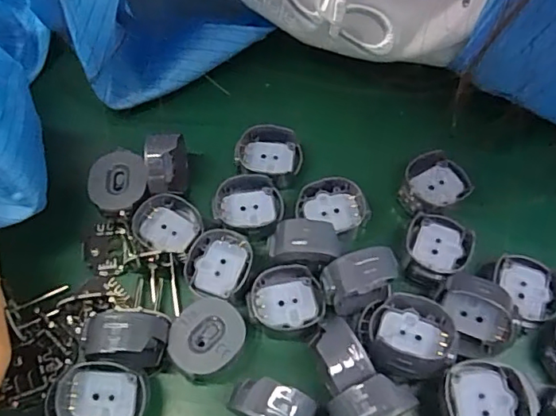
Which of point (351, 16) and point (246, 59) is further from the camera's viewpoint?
point (246, 59)

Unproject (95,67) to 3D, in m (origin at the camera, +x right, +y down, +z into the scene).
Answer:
(-0.076, -0.059, 0.224)

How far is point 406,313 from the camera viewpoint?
0.641ft

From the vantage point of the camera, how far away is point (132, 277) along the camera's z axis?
0.215 m

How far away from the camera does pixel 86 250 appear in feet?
0.728

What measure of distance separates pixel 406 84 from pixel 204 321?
0.518 feet

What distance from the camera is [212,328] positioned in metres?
0.194

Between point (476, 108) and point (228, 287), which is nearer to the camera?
point (228, 287)

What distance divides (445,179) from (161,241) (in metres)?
0.120

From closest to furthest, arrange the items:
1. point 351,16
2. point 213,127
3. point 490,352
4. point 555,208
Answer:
point 490,352 < point 351,16 < point 555,208 < point 213,127

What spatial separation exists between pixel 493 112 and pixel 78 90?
20.0 cm

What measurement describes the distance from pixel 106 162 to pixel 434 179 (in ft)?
0.455

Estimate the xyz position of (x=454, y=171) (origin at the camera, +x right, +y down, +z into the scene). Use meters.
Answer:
(0.074, -0.015, 0.232)

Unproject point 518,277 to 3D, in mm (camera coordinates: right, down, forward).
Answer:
(91, 26, 211)

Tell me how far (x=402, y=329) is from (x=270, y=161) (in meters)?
0.089

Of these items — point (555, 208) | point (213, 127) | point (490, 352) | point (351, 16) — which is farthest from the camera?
point (213, 127)

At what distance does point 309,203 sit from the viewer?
22.7 centimetres

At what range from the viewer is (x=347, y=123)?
0.279 metres

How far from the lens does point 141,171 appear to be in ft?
0.740

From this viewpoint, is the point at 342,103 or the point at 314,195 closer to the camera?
the point at 314,195

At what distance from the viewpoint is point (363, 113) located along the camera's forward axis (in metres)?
0.279

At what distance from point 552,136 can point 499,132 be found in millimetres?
22

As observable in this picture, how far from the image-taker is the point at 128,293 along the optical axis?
21.3 cm
